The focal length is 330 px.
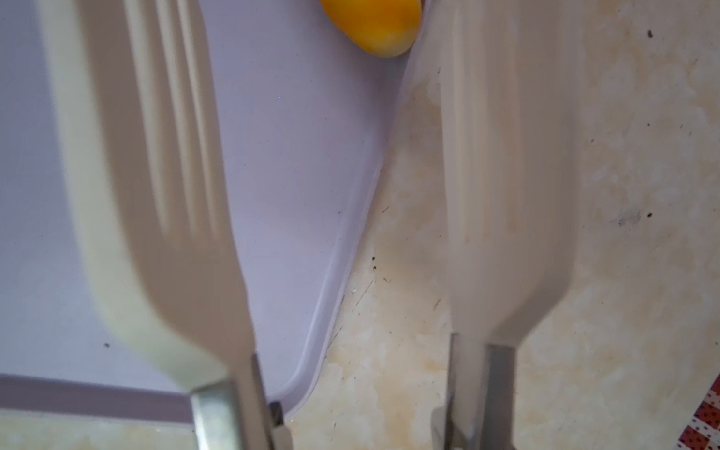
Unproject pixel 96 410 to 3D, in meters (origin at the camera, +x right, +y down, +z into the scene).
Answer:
(-0.123, 0.082, 0.152)

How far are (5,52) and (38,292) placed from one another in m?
0.090

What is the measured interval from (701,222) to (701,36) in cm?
12.6

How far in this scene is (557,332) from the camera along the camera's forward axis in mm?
229

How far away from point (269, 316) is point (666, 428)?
1.220ft

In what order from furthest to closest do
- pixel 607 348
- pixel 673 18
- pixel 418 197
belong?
pixel 607 348, pixel 673 18, pixel 418 197

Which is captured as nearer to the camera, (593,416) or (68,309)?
(68,309)

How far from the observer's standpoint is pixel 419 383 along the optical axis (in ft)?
0.678

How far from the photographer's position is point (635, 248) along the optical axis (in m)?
0.233

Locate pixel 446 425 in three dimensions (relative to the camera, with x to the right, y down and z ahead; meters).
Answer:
(0.019, 0.041, 0.069)

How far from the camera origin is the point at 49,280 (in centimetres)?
14.5

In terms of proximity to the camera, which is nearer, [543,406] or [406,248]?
[406,248]

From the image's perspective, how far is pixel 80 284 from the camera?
0.487 ft

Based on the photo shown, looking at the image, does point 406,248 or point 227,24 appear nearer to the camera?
point 227,24

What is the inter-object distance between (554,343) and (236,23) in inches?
10.53

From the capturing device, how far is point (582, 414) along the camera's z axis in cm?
25.2

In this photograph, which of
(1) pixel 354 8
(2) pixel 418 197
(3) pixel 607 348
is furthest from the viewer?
(3) pixel 607 348

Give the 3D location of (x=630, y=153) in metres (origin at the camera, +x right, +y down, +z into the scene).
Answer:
(0.182, -0.044, 0.216)

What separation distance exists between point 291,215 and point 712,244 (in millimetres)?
330

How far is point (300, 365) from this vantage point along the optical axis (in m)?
0.180

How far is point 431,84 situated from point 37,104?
171mm

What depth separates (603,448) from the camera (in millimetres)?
267

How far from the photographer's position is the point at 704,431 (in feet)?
1.056
